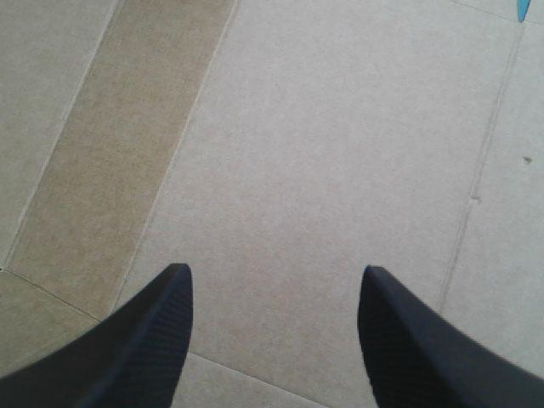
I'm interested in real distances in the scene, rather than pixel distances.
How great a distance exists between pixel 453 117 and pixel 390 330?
214 millimetres

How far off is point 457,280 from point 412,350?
0.193 m

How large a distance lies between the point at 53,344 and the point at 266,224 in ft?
0.502

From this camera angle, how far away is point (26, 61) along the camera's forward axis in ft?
1.017

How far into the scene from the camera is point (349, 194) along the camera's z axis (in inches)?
10.60

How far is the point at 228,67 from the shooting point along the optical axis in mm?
295

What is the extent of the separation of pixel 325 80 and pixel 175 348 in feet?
0.727

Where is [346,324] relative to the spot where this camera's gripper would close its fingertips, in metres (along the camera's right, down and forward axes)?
(0.044, 0.052, 0.132)

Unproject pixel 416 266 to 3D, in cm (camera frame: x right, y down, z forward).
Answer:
(8.8, 5.0, 25.7)

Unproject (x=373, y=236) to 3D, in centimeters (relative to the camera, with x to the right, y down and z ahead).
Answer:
(6.4, 3.3, 26.3)

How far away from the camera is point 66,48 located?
12.18 inches

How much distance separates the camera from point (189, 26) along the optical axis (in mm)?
305

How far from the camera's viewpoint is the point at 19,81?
0.307 metres

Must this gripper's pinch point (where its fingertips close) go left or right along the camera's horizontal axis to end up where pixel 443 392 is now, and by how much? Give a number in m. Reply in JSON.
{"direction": "right", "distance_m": 0.026}

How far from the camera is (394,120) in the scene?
0.276 m

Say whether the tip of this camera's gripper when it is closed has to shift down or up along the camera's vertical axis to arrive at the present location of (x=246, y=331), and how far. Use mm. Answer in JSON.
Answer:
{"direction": "down", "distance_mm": 58}

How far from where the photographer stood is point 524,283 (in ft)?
0.821

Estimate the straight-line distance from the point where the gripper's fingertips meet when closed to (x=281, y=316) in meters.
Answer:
0.144

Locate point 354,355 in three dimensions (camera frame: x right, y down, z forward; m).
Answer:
(0.050, 0.102, 0.250)

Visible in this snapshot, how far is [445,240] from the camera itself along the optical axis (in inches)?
10.19

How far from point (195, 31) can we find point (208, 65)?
29mm

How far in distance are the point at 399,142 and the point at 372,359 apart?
0.620 ft
